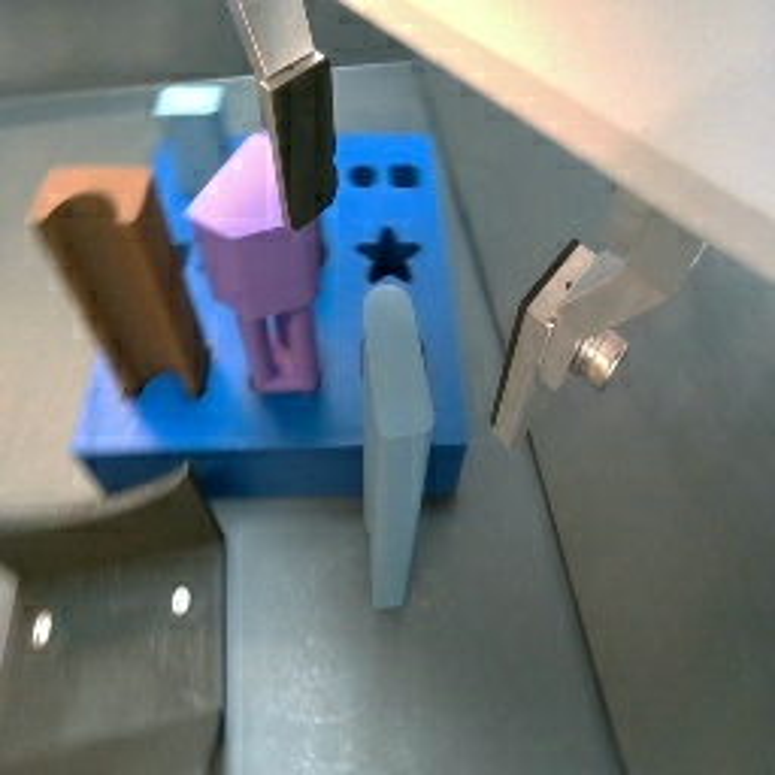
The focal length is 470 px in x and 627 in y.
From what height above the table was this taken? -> 28.7 cm
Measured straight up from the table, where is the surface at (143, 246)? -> 13.8 cm
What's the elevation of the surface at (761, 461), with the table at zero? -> 8.9 cm
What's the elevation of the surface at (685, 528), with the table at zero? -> 5.8 cm
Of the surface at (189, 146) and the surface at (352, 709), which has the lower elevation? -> The surface at (352, 709)
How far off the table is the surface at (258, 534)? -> 0.0 cm
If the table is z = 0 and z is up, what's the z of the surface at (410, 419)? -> 15.0 cm
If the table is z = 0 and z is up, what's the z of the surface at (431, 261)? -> 4.9 cm
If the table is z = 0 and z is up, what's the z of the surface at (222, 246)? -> 14.5 cm
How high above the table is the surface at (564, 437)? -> 2.4 cm
